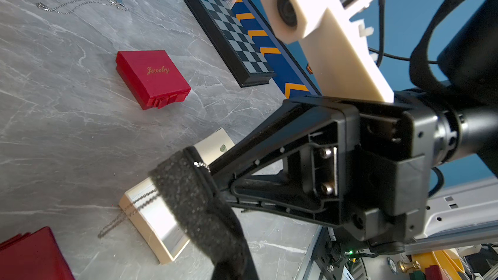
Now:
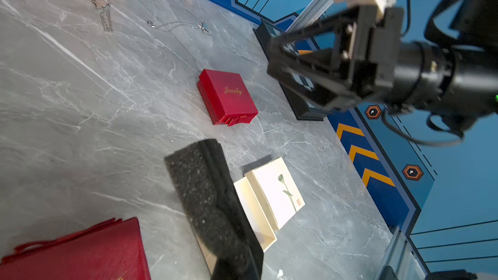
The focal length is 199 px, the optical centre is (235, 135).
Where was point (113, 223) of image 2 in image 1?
[18, 240]
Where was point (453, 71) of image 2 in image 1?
moved
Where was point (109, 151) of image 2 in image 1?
[9, 164]
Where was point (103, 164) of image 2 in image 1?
[3, 180]
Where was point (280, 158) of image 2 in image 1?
[221, 129]
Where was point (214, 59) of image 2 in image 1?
[135, 37]
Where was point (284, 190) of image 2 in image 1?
hidden
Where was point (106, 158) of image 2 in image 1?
[6, 173]
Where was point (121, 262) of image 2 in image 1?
[34, 274]
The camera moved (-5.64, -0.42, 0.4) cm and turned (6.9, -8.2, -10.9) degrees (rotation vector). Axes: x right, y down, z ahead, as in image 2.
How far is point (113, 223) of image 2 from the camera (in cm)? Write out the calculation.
Same point in image 1: (18, 240)
Lens distortion: small, but non-square pixels can throw off triangulation
Estimated depth ≈ 16.4 cm
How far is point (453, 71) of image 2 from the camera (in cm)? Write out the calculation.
Same point in image 1: it moved, so can't triangulate
Estimated depth ≈ 17.0 cm
